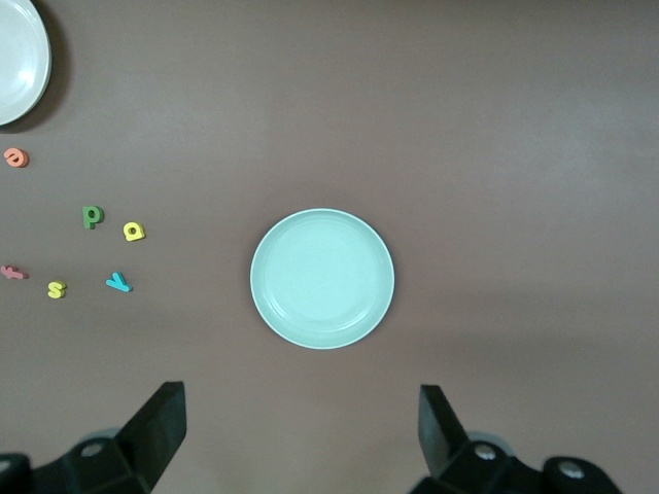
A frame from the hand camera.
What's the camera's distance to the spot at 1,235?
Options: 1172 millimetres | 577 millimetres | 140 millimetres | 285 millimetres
577 millimetres
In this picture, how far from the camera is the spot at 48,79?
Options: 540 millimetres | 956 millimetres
540 millimetres
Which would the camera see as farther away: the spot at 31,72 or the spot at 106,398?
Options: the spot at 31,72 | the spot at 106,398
the spot at 106,398
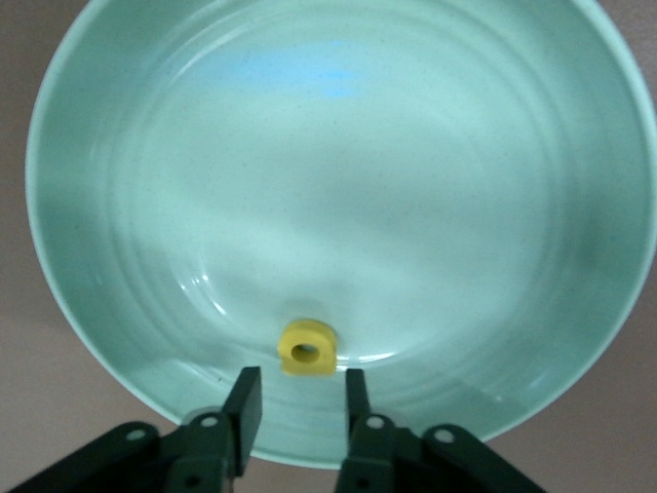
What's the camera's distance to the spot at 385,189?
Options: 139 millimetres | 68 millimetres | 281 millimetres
139 millimetres
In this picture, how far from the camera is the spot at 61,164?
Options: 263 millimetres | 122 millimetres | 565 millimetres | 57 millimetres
122 millimetres
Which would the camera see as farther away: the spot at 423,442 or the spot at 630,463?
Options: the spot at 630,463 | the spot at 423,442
the spot at 630,463
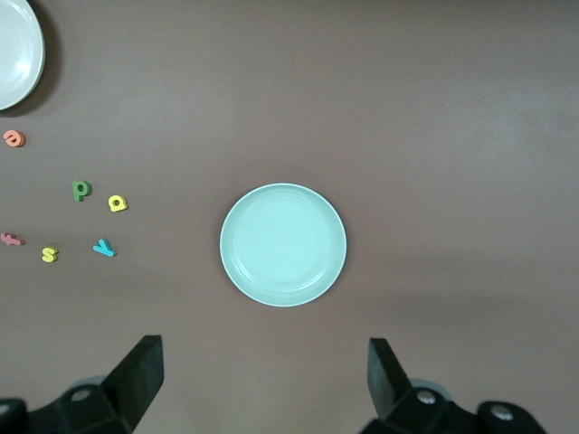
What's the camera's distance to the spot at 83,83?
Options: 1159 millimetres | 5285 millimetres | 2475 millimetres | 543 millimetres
543 millimetres
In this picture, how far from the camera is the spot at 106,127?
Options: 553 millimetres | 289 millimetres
553 millimetres
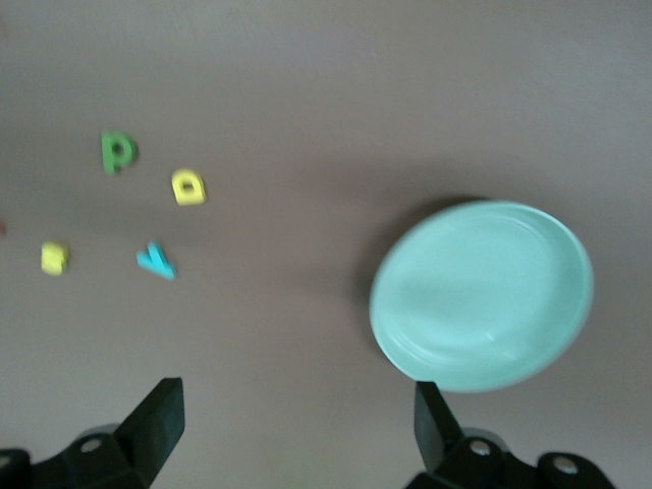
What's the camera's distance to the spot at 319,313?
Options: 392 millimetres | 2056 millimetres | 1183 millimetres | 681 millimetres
392 millimetres
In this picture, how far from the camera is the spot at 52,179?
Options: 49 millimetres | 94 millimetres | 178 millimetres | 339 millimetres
339 millimetres
